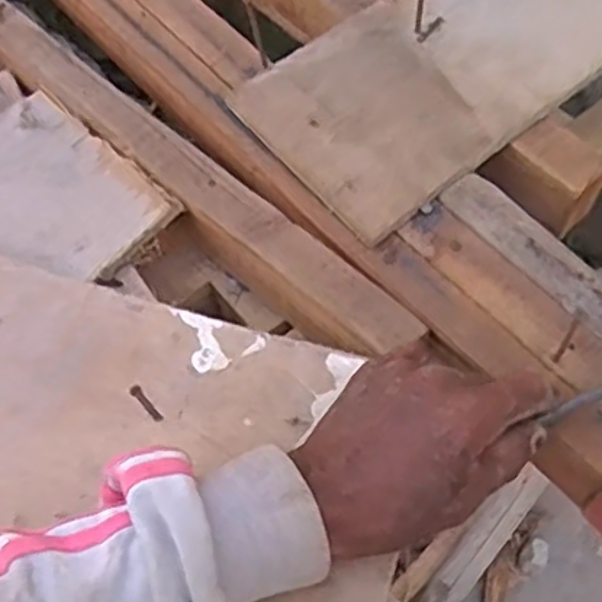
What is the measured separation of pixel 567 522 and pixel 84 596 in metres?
1.164

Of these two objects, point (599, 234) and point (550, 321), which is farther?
point (599, 234)

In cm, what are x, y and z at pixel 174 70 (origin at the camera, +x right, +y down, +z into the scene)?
(-8.5, -15.6, 57.7)

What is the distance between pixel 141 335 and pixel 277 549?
0.171m

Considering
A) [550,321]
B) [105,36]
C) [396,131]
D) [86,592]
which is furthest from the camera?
[105,36]

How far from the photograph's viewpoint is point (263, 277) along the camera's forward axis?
501 millimetres

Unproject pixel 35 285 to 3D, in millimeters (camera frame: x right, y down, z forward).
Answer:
(-155, -9, 494)

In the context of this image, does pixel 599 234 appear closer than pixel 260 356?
No

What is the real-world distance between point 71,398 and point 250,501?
5.52 inches

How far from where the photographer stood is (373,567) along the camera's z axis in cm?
39.6

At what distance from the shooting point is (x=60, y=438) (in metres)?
0.441

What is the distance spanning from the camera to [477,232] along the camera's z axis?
49.4 centimetres

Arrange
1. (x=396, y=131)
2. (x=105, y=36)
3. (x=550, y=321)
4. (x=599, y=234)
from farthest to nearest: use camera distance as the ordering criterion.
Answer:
(x=599, y=234)
(x=105, y=36)
(x=396, y=131)
(x=550, y=321)

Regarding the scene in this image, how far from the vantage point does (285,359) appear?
0.463 meters

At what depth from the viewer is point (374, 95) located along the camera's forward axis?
1.791 feet

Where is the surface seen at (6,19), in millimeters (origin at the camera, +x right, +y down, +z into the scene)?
(-211, -201, 620)

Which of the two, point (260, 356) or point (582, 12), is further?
point (582, 12)

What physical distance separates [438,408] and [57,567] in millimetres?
176

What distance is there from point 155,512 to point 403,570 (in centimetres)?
105.1

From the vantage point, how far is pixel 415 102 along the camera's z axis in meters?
0.538

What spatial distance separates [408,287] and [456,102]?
135 millimetres

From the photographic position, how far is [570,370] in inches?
17.51

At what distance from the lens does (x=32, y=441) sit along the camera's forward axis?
44.1 centimetres
